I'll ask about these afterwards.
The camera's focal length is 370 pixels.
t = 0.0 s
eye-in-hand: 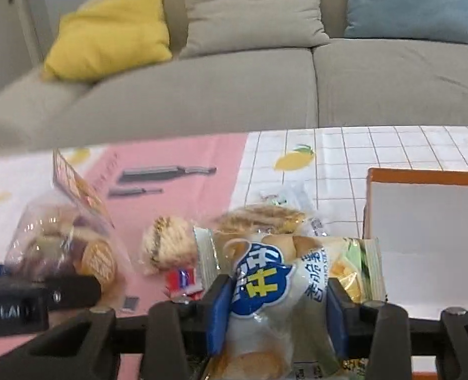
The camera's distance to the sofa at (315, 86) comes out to 82.5 cm.
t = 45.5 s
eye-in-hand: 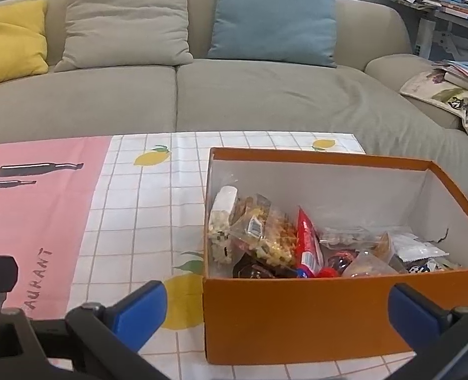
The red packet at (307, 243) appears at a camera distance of 38.5 cm.
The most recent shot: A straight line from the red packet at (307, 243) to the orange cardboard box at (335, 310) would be 11.7 cm long.
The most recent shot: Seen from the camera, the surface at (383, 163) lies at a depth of 43.7 cm.
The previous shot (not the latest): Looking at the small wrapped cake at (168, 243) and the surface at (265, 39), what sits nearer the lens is the small wrapped cake at (168, 243).
